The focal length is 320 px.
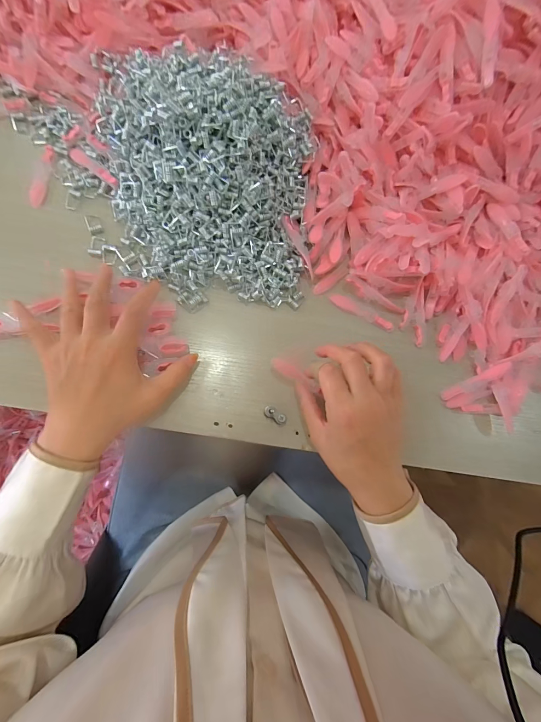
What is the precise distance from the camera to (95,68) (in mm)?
374

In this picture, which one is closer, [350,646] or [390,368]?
[350,646]

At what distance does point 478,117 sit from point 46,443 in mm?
564

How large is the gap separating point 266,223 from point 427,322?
22.3 centimetres

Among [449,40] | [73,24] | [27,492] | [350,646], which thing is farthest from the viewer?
[73,24]

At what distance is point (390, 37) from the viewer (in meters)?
0.35

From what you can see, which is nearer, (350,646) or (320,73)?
(350,646)

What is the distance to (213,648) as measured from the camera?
0.643ft

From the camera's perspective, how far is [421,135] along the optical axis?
35.6cm

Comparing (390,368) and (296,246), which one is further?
(296,246)

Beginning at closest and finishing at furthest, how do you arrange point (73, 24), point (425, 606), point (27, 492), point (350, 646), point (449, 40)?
point (350, 646) < point (27, 492) < point (425, 606) < point (449, 40) < point (73, 24)

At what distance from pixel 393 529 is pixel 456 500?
1135mm

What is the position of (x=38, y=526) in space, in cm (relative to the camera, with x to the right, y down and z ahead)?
(-18.4, 13.1, 25.2)

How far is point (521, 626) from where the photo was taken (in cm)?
95.7

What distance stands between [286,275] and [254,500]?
33.5 cm

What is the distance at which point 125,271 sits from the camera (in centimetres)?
34.2

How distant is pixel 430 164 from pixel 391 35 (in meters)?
0.14

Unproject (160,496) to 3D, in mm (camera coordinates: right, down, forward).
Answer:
(-160, 198, 465)

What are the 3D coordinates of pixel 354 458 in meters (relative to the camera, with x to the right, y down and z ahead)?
(0.071, 0.082, 0.268)

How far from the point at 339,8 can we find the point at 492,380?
0.49 meters

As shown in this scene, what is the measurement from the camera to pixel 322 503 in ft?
1.57

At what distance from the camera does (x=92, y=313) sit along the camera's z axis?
0.954ft

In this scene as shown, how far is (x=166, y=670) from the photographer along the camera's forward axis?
18.4 centimetres
